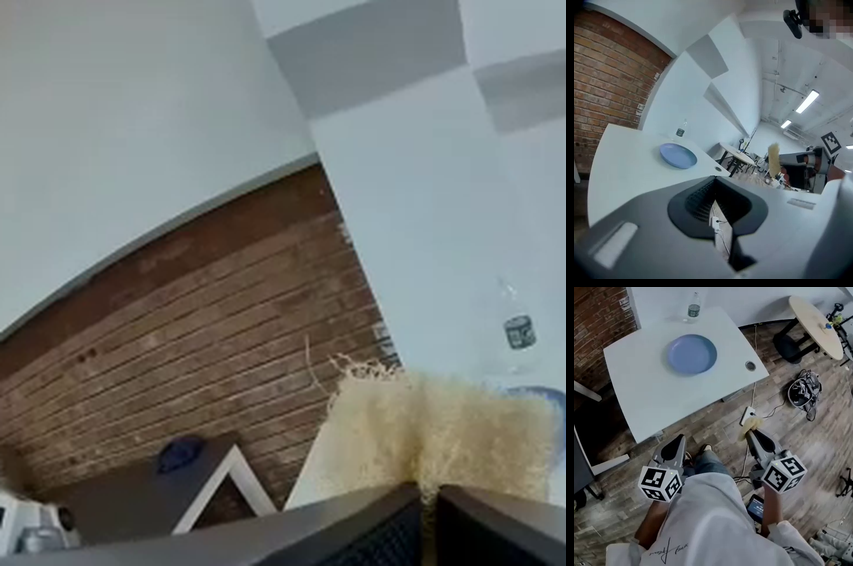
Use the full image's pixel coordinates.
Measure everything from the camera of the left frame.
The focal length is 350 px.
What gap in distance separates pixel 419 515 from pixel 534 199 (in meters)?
1.042

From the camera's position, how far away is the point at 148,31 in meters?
1.001

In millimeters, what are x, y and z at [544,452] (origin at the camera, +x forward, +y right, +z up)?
(85, 81, -57)

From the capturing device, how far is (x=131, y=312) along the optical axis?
1290 millimetres

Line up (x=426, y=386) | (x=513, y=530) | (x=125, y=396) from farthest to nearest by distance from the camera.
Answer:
(x=125, y=396) → (x=426, y=386) → (x=513, y=530)

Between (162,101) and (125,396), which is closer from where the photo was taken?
(162,101)

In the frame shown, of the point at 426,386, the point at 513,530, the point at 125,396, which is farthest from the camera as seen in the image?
the point at 125,396

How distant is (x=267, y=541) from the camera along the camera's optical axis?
0.066 metres

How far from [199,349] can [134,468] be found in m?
0.591

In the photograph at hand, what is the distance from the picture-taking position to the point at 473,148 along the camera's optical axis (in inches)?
27.96

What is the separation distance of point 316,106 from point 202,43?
0.429 m

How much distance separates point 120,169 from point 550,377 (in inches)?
49.23

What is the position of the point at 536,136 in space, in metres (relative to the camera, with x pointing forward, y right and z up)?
(0.801, 0.690, 0.453)

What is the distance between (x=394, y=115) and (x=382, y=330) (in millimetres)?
599

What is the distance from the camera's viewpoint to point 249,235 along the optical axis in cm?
111.6

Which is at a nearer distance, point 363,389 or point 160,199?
point 363,389

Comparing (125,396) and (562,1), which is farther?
(125,396)

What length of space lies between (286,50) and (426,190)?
0.436 meters

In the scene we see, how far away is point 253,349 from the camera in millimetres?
1156

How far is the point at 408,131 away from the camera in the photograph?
2.486ft

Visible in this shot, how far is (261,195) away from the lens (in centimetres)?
108.8

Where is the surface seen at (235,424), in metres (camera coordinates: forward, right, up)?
(1.210, -0.182, -0.474)

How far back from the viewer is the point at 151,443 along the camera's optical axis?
1.339m
